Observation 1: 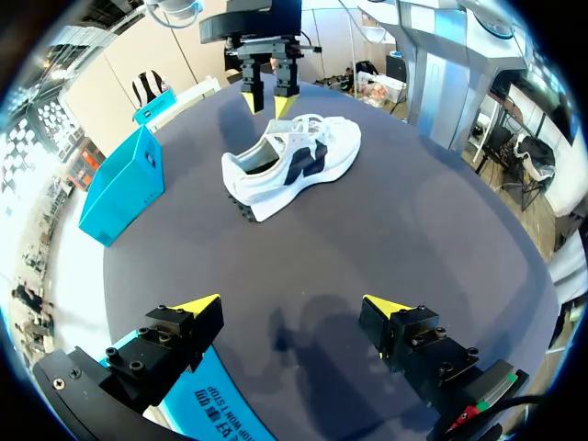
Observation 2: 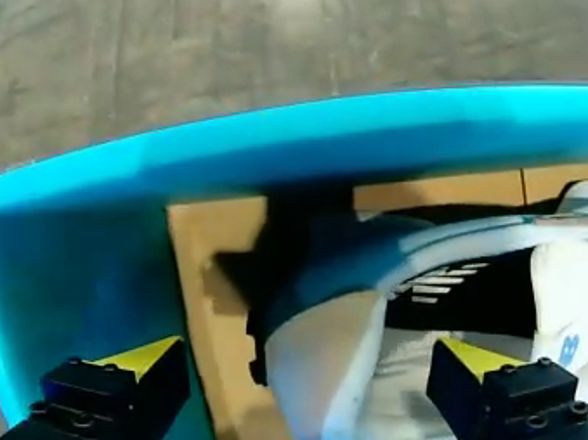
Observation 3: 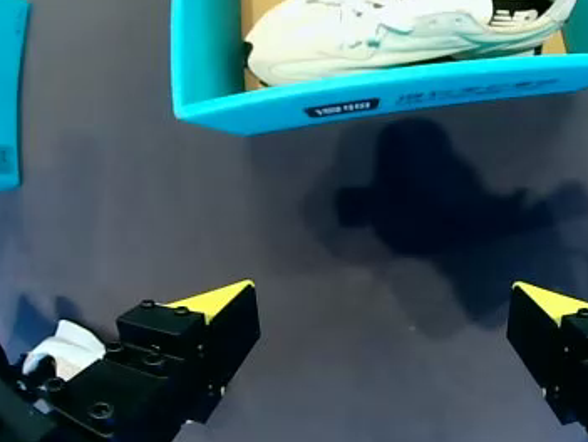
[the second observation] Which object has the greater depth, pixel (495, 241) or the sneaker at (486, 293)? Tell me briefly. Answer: The more distant is the sneaker at (486, 293).
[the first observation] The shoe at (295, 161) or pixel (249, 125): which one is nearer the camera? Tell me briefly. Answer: That's the shoe at (295, 161).
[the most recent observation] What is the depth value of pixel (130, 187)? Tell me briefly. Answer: Roughly 388 mm from the viewpoint.
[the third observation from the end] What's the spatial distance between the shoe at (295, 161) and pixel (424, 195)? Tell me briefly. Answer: Looks like 243 mm.
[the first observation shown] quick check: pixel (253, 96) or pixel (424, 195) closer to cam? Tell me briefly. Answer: Pixel (253, 96) is nearer.
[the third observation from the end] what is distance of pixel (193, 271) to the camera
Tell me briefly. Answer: Its depth is about 315 mm.
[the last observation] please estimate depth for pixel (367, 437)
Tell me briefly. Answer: Maybe 386 mm.
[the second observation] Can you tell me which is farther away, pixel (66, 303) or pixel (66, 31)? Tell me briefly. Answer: The farther one is pixel (66, 31).
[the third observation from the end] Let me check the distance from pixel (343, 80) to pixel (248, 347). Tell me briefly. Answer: Roughly 2945 mm.
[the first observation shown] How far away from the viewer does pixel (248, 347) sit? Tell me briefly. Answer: It's roughly 236 mm from the lens.
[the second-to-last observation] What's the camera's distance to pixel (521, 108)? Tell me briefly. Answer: Pixel (521, 108) sits about 60 mm away.
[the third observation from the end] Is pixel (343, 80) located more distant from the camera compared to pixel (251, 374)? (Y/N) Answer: Y
